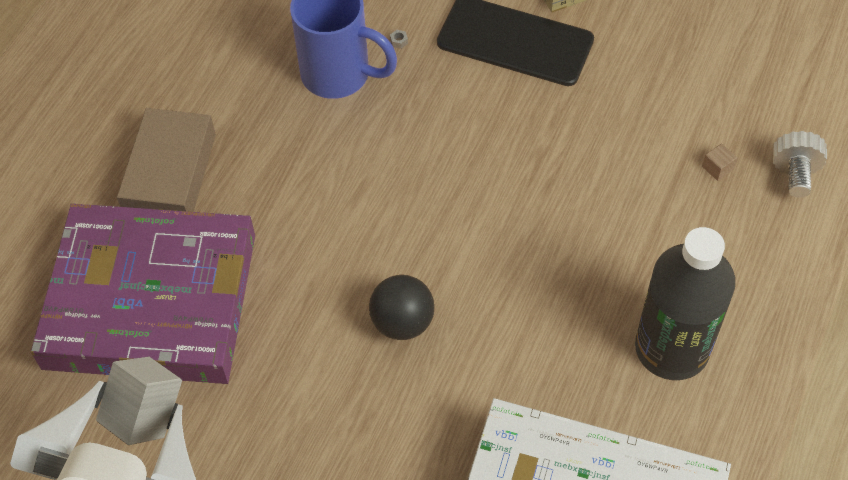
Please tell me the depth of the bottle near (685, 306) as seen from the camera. Roughly 105 cm.
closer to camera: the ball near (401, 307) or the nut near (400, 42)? It looks like the ball is nearer.
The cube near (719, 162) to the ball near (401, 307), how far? About 34 cm apart.
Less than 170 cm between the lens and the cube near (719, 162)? yep
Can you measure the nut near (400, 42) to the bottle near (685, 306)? Around 45 cm, point to point.
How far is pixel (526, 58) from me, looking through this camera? I'd estimate 132 cm.
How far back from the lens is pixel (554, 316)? I'd say 118 cm.
